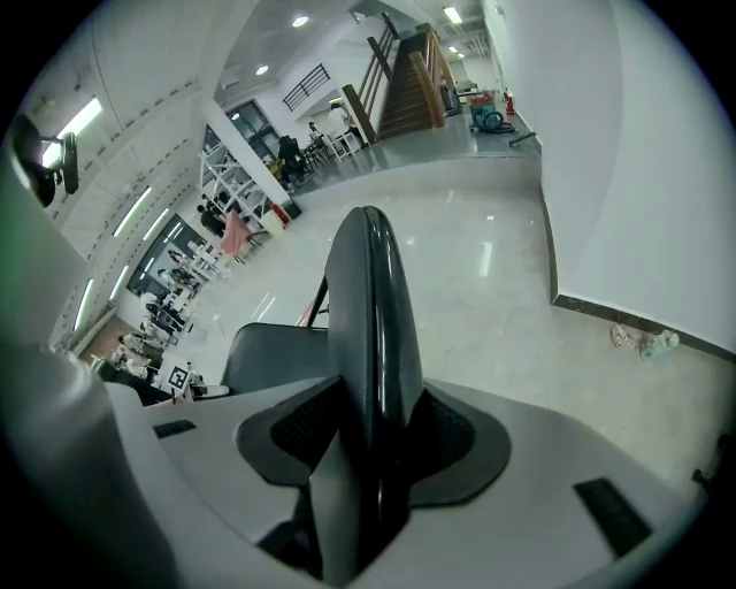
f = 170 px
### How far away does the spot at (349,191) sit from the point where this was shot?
about 6.6ft

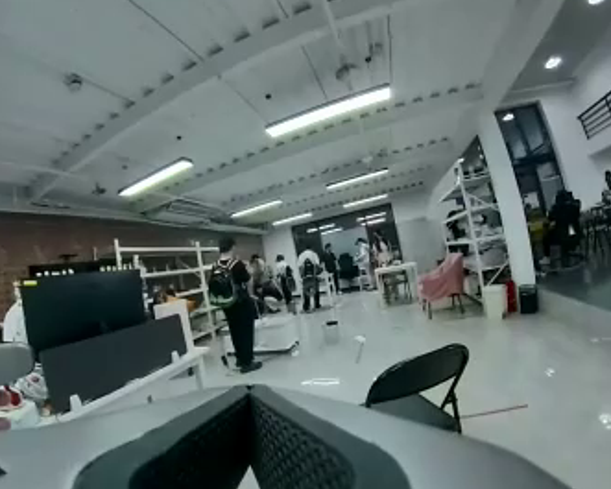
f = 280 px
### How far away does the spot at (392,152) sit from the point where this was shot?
about 16.7ft

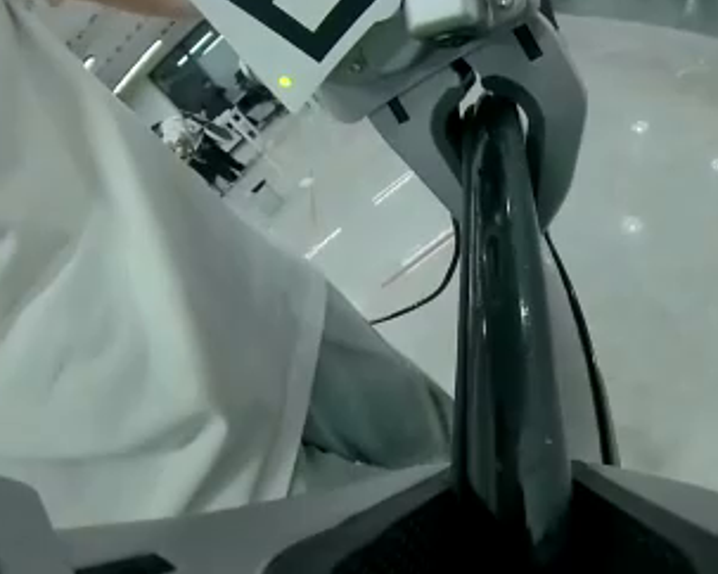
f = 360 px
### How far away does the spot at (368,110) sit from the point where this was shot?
about 0.5ft

